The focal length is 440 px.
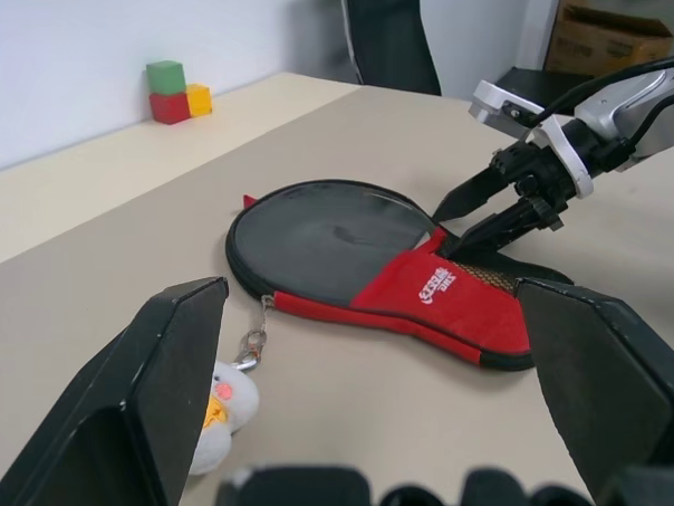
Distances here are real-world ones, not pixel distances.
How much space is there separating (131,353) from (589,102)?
378 millimetres

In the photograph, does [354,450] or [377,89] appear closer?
[354,450]

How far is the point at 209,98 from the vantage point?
30.63 inches

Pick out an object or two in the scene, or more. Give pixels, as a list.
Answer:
- short chain [253,340]

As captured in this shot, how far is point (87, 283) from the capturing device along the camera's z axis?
0.374m

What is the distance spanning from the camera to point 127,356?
65mm

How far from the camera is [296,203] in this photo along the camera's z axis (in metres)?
0.446

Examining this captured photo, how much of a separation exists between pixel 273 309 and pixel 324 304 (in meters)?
0.041

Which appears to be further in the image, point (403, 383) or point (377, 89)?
point (377, 89)

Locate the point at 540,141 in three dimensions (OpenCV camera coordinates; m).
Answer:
(0.158, -0.086, 0.339)

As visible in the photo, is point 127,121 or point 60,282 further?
point 127,121

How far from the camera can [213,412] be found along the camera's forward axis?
0.735 ft

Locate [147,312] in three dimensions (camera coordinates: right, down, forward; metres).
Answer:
(-0.032, 0.010, 0.074)

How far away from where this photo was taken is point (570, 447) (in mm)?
80

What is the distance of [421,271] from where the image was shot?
0.338m

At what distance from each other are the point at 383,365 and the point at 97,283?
254 mm

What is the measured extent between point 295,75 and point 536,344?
1.017 meters

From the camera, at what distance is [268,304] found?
33.4 cm
